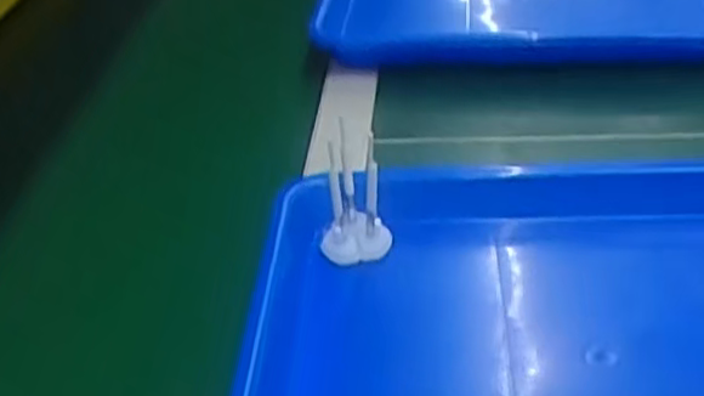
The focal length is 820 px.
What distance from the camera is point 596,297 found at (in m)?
0.417

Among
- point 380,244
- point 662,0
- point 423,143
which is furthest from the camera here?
point 662,0

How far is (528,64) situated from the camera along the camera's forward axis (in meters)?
0.608

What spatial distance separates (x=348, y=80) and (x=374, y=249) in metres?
0.194

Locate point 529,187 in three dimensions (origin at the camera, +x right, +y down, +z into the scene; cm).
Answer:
(10.1, -0.6, 46.5)

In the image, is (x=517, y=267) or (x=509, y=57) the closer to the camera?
(x=517, y=267)

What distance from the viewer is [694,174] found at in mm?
459

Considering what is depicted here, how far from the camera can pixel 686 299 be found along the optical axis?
0.419 metres

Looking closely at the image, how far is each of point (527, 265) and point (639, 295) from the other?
5.9cm

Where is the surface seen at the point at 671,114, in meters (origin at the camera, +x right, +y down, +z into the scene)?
(0.221, -0.057, 0.563)

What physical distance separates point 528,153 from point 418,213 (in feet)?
0.350

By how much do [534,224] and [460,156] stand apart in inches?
3.87

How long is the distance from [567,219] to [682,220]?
64 mm

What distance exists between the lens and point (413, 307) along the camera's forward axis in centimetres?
44.5

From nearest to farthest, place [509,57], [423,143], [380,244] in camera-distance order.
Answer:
[380,244], [423,143], [509,57]

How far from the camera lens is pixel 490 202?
46.9 cm

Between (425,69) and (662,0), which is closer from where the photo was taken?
(425,69)

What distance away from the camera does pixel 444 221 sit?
0.472 metres

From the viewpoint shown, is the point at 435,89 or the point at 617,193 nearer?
the point at 617,193

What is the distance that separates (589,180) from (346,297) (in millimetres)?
152

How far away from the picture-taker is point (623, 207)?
462mm

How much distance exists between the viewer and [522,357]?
15.63 inches

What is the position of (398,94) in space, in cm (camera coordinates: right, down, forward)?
(3.4, -7.6, 60.0)
